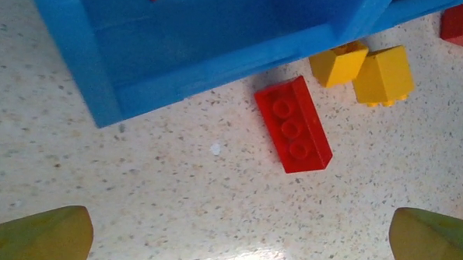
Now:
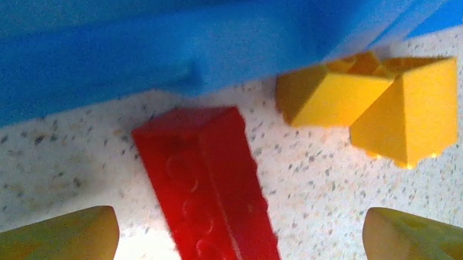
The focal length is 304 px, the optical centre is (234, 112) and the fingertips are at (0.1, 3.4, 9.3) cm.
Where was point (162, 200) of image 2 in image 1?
[269, 128]
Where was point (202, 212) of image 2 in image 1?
[293, 125]
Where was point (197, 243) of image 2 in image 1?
[289, 146]
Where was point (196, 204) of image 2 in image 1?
[290, 121]
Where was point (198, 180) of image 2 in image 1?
[291, 109]
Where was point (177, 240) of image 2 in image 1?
[277, 149]
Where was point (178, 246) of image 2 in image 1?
[278, 153]
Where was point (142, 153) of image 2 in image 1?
[258, 105]
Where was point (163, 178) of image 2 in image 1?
[270, 115]
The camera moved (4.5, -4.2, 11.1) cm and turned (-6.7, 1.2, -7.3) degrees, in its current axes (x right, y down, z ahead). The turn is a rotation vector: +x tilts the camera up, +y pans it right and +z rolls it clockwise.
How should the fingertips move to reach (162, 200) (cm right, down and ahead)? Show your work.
Same point in image 1: (269, 128)
Lens distortion: small
With the camera's turn undone = (269, 128) rotated by (6.7, -1.2, 7.3) degrees = (263, 96)
Shift in y = 96 - 200 = -104 px
Pixels from centre = 96 - 112 = -16 px
Depth = (focal length · move down - pixels from centre · move ahead) / shift = (304 · (-4.2) - (-16) · 11.1) / (-104) = (-1276.8 - (-177.6)) / (-104) = -1099.2 / (-104) = 10.6 cm
Right of the camera = (x - centre x) · depth / focal length = (162 - 234) · 10.6 / 304 = -2.5 cm
Down from the camera = (y - centre y) · depth / focal length = (200 - 112) · 10.6 / 304 = 3.1 cm
Offset = (right, down, depth) - fingertips = (-2.5, 3.1, 10.6) - (0.1, 3.4, 9.3) = (-2.6, -0.3, 1.3) cm
Between the fingers? maybe
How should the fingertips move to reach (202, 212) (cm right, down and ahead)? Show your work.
Same point in image 1: (293, 125)
Lens distortion: small
With the camera's turn undone = (293, 125) rotated by (6.7, -1.2, 7.3) degrees = (287, 96)
Shift in y = 96 - 212 = -116 px
Pixels from centre = 96 - 112 = -16 px
Depth = (focal length · move down - pixels from centre · move ahead) / shift = (304 · (-4.2) - (-16) · 11.1) / (-116) = (-1276.8 - (-177.6)) / (-116) = -1099.2 / (-116) = 9.5 cm
Right of the camera = (x - centre x) · depth / focal length = (202 - 234) · 9.5 / 304 = -1.0 cm
Down from the camera = (y - centre y) · depth / focal length = (212 - 112) · 9.5 / 304 = 3.1 cm
Offset = (right, down, depth) - fingertips = (-1.0, 3.1, 9.5) - (0.1, 3.4, 9.3) = (-1.1, -0.3, 0.2) cm
Between the fingers? yes
